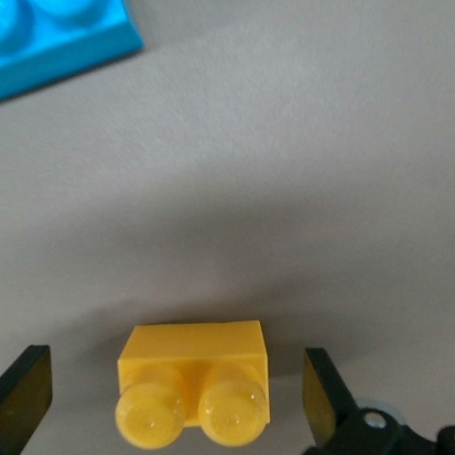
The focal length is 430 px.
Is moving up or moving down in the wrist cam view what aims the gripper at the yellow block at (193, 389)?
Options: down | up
down
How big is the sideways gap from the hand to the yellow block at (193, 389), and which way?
Right 0.005 m.
